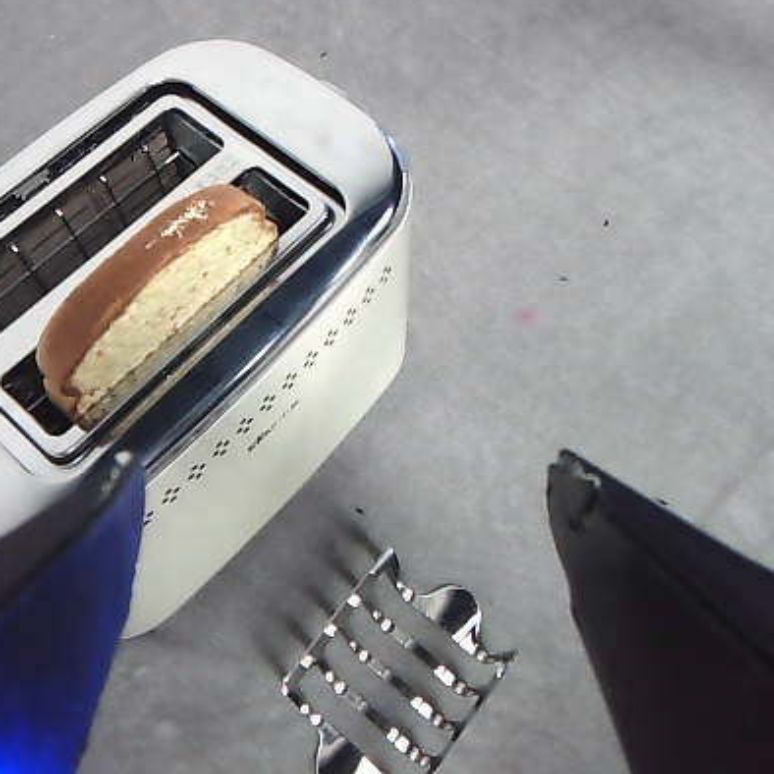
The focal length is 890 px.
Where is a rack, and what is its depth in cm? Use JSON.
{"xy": [397, 666], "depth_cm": 45.8}
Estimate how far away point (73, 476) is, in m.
0.328
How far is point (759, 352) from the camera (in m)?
0.537
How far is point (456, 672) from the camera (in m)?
0.456
